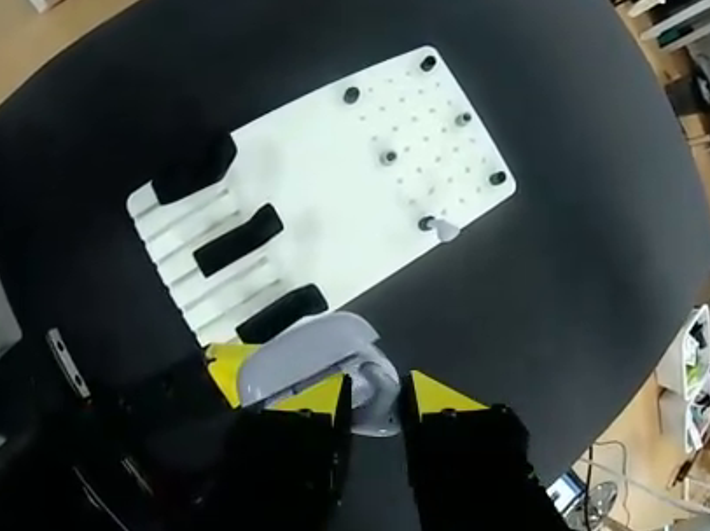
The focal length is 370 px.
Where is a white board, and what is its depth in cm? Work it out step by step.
Pixel: (312, 159)
Edge pixels: (272, 112), (372, 287)
Size in the image = √((372 - 272)² + (287 - 112)²) = 202 px
Real size ≈ 15.8 cm
Depth = focal length · real size / size in the image = 370 · 15.8 / 202 = 28.9 cm
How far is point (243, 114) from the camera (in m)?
0.265
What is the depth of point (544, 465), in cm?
33.4
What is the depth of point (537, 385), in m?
0.333
